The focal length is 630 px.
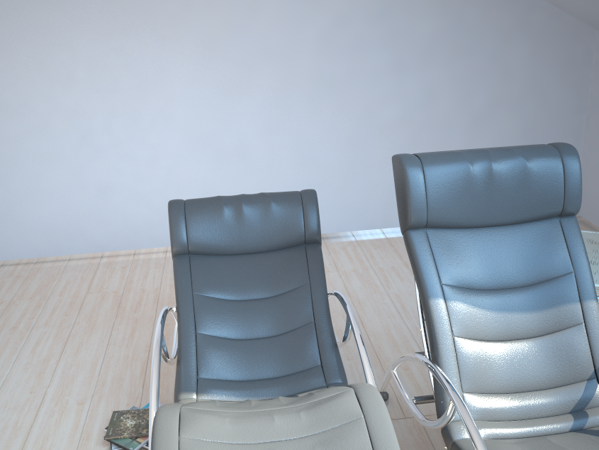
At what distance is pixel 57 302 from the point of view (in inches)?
164

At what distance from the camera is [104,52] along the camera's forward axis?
438 cm

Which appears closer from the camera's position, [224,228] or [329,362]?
[329,362]

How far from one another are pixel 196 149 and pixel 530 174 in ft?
9.15

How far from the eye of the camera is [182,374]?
258 centimetres

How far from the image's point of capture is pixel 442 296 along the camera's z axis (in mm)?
2387

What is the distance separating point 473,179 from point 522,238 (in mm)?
316

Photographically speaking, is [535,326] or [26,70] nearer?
[535,326]

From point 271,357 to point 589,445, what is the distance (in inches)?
49.0

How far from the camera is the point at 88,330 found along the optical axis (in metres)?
3.81

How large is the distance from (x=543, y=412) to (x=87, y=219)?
358 centimetres

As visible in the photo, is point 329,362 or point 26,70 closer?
point 329,362

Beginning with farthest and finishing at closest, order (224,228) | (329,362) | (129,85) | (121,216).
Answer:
(121,216)
(129,85)
(224,228)
(329,362)

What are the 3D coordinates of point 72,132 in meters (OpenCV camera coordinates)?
(-1.64, -0.67, 4.53)

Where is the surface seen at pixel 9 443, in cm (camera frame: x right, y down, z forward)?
(-133, 100, 286)

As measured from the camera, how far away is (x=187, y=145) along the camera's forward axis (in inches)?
184

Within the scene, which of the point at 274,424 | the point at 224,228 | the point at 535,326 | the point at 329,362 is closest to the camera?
the point at 274,424

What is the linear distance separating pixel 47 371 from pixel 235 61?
8.01 ft

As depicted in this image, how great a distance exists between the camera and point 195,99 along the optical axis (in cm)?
457

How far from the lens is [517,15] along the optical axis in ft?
15.3

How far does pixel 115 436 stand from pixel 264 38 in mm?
2890

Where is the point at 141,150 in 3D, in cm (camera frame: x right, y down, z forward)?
(-117, -55, 464)

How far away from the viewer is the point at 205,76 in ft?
14.8
